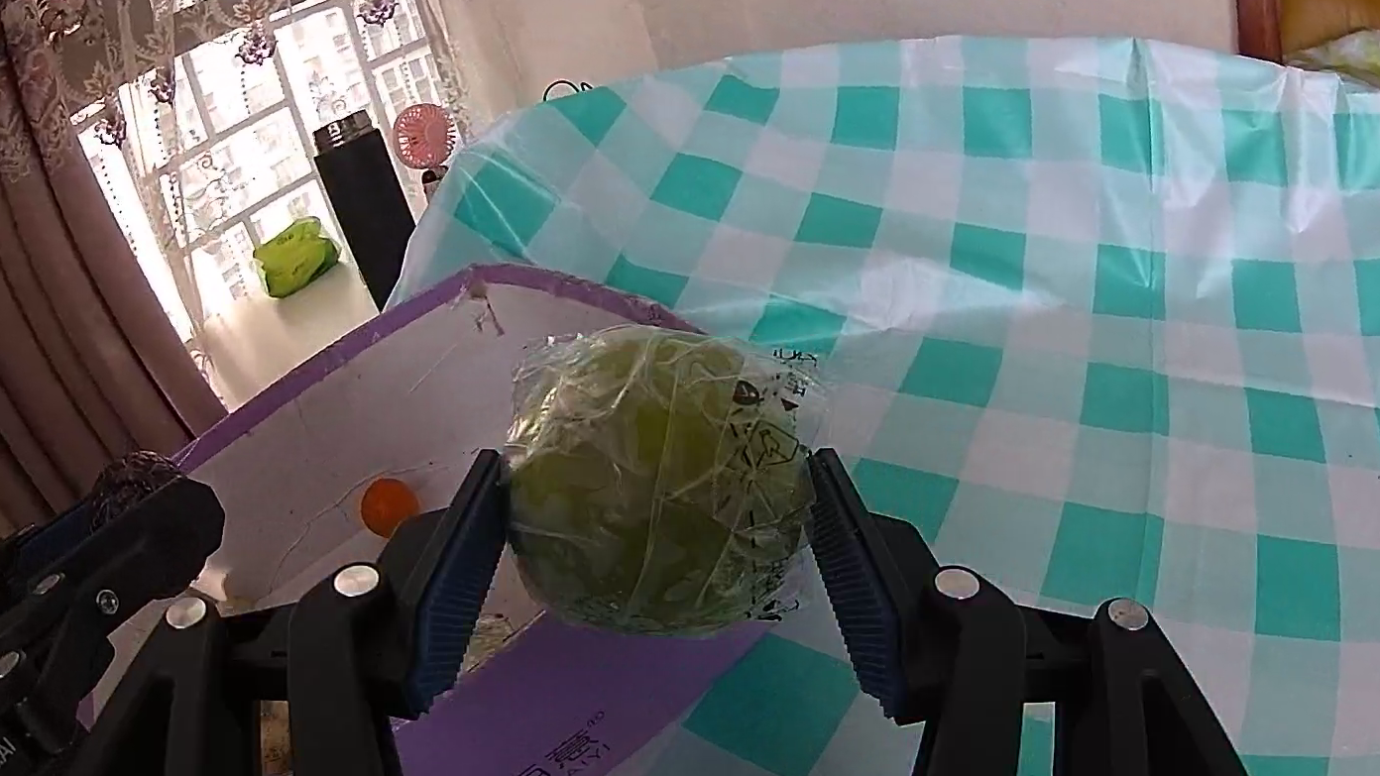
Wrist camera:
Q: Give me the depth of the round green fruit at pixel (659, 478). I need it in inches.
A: 3.6
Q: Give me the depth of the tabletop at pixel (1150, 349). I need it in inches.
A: 11.8
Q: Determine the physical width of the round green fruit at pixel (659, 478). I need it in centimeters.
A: 5.2
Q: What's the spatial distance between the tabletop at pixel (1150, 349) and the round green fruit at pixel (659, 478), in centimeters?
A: 37.9
